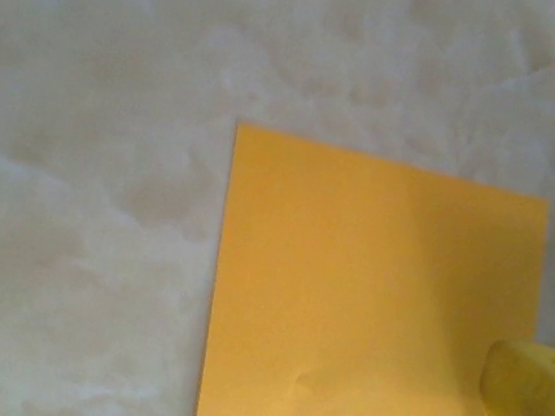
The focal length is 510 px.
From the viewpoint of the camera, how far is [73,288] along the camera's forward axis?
0.492 ft

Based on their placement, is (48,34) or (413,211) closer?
(48,34)

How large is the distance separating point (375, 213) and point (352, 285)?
0.031 m

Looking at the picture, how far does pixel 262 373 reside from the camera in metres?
0.190

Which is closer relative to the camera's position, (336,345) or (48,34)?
(48,34)

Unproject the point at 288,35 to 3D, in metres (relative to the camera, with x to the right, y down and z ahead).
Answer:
(0.004, -0.064, 0.188)

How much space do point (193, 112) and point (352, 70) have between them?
2.87 inches

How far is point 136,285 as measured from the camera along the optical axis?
0.161 m

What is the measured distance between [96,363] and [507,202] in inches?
8.31

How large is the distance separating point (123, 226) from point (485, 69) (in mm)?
191

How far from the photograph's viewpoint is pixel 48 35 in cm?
14.1

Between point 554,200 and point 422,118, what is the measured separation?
0.366ft

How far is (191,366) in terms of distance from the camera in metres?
0.174

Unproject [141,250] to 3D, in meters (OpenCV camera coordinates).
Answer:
(-0.043, 0.014, 0.161)

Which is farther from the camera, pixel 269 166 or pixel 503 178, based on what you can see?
pixel 503 178

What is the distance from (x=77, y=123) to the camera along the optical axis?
0.483ft

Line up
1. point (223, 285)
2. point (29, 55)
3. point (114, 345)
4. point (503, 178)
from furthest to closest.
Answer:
point (503, 178)
point (223, 285)
point (114, 345)
point (29, 55)

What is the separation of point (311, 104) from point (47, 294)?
0.115 m

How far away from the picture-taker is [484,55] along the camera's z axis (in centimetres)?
25.2

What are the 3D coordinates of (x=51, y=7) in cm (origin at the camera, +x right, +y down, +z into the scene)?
(-6.6, -5.9, 14.0)

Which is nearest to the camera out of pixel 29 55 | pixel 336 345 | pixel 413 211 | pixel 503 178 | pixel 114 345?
pixel 29 55

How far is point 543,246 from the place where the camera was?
0.288 m

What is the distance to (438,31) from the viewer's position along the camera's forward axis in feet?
0.765
